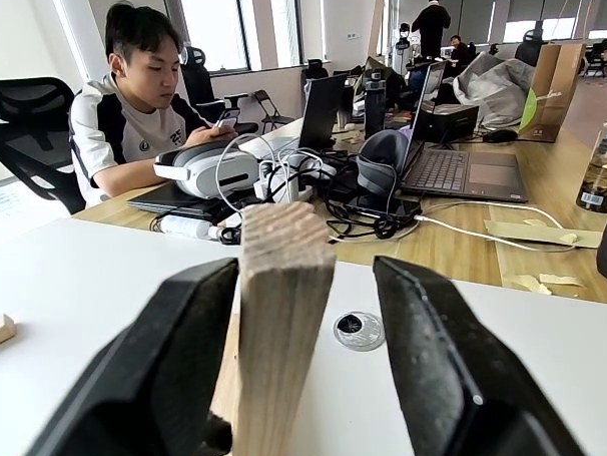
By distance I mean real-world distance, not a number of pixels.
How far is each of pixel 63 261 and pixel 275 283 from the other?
0.612 m

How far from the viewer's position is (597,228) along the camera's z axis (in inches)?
18.98

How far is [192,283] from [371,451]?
23.8 cm

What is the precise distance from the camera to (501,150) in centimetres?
89.8

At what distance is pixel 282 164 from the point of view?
0.597 metres

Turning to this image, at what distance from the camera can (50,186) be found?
48.67 inches

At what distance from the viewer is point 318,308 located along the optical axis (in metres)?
0.090

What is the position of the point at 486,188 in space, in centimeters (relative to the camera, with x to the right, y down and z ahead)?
(38.4, -8.1, 64.1)

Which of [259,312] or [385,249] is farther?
[385,249]

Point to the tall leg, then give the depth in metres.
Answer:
(281, 368), 0.097 metres

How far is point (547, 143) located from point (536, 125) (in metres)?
0.078

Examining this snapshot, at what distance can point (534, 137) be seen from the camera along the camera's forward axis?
0.959 meters

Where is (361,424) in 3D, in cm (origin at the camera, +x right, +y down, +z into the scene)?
(4.8, 16.5, 24.6)

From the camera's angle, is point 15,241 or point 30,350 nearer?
point 30,350

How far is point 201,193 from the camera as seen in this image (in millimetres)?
639

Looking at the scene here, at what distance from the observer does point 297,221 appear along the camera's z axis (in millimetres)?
109

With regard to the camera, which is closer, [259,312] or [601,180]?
[259,312]

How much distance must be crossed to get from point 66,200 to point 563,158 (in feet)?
5.423
